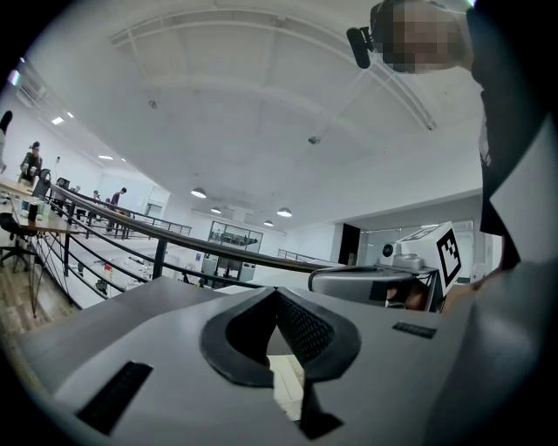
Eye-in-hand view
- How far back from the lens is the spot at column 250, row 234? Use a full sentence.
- The spot at column 250, row 234 has a depth from the camera of 6.45 m.
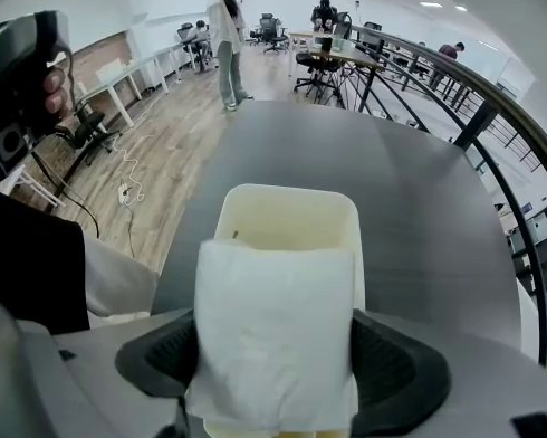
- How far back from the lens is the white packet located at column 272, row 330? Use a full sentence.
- The white packet located at column 272, row 330 has a depth from the camera of 0.06 m.
